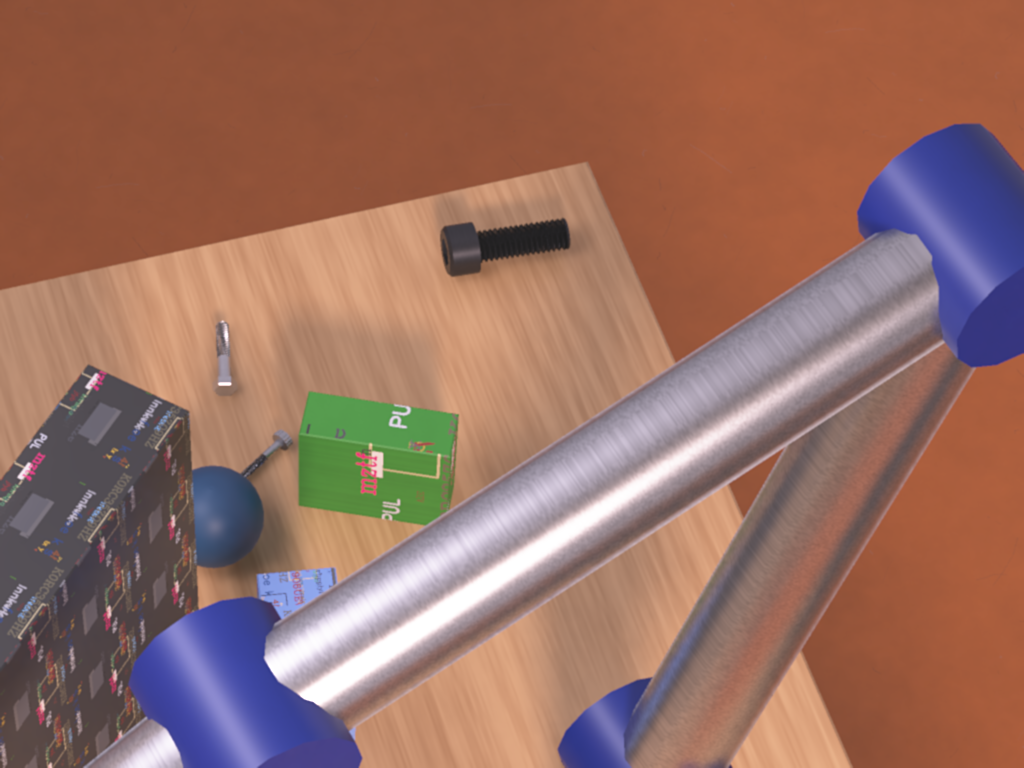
**100 centimetres: is the bolt seen at (223, 362) farther than that from the camera? Write 1 for yes and 0 for no.**
1

**Work out how far the spot at (879, 331) is from the camera's viewpoint. Roughly is fine. Write numbers in words.**
one hundred twenty-five centimetres

**Please tell me the depth of the spot at (121, 179) as seen from the camera. Roughly is fine. Write numbers in words.**
three hundred fifteen centimetres

**Range to the box seen at (376, 458)? Roughly is fine. Write numbers in words.**
one hundred seventy-eight centimetres

**does the spot at (338, 109) sit closer to the lens than the spot at (559, 221) does
Write 1 for yes and 0 for no.**
0

**Could you estimate how far the spot at (29, 561) is from the camera? Roughly is fine. Write numbers in words.**
one hundred forty-seven centimetres

**The bolt seen at (223, 362) to the box seen at (376, 458), how far? Roughly is fine. Write numbers in words.**
fourteen centimetres

**how far away is the spot at (193, 234) from the camera in this shot
Roughly is fine. Write numbers in words.**
three hundred twelve centimetres

